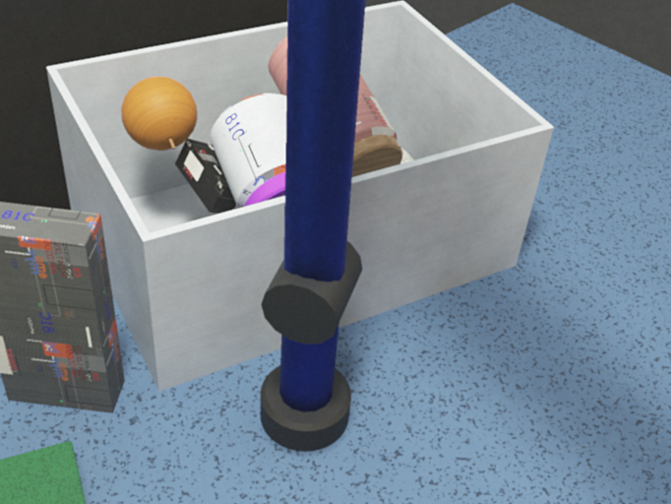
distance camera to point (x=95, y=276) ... 643 millimetres
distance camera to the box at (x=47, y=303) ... 653 millimetres
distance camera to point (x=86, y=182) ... 790 millimetres
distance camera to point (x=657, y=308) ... 869 millimetres
